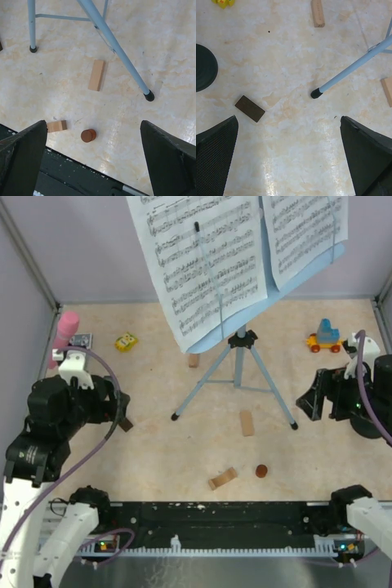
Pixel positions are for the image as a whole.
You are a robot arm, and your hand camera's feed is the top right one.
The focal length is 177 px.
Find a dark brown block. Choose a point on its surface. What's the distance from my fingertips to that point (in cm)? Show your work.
Where the fingertips would meet: at (289, 120), depth ~ 14.9 cm
Dark brown block: at (249, 108), depth ~ 37.7 cm
Ahead = object depth - fingertip depth = 37.7 - 14.9 = 22.8 cm
Right of the fingertips ~ -8.4 cm
Down from the fingertips ~ 0.4 cm
Straight-line distance = sqrt(ahead**2 + right**2 + down**2) = sqrt(22.8**2 + (-8.4)**2 + 0.4**2) = 24.3 cm
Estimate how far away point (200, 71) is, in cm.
37.2
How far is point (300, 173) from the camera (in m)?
0.382
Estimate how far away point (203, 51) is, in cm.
38.4
